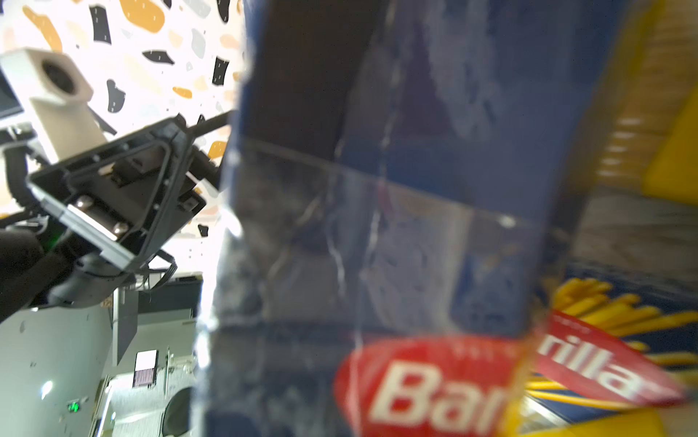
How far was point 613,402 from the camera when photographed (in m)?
0.10

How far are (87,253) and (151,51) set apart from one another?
447 millimetres

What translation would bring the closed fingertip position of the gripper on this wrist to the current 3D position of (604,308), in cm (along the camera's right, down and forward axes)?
(11.6, -1.3, 1.3)

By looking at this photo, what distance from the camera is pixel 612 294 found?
0.350 feet

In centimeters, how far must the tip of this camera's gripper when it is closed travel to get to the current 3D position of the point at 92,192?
16.3

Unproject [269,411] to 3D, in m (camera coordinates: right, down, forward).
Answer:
(-0.019, 0.047, 0.063)

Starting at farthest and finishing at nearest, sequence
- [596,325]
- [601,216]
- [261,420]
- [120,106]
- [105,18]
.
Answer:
[120,106], [105,18], [601,216], [596,325], [261,420]

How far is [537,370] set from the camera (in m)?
0.13

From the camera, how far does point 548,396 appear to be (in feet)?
0.41

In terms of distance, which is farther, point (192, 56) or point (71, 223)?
point (192, 56)

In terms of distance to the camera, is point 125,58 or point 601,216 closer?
point 601,216

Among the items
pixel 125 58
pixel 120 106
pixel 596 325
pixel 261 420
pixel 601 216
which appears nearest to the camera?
pixel 261 420

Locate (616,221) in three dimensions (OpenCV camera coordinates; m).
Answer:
(0.141, 0.002, 0.126)

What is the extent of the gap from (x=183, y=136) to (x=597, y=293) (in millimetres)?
222

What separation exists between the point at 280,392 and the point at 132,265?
143 mm

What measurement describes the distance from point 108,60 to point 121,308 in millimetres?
668

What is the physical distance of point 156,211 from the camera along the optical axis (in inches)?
5.84

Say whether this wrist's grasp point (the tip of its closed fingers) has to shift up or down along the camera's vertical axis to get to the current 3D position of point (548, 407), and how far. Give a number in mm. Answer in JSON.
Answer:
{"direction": "down", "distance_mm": 41}

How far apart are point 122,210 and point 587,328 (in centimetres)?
25.1

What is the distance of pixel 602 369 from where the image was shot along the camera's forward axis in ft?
0.35

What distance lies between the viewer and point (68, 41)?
0.42m

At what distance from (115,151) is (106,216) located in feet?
0.12

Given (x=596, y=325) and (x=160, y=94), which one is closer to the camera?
(x=596, y=325)

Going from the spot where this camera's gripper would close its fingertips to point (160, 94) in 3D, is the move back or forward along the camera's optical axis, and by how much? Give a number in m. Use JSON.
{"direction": "forward", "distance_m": 0.405}

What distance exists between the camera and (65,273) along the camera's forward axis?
0.20 meters

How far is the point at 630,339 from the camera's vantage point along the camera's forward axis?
0.10 m

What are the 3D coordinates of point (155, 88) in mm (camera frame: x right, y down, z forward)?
(-378, -241, 491)
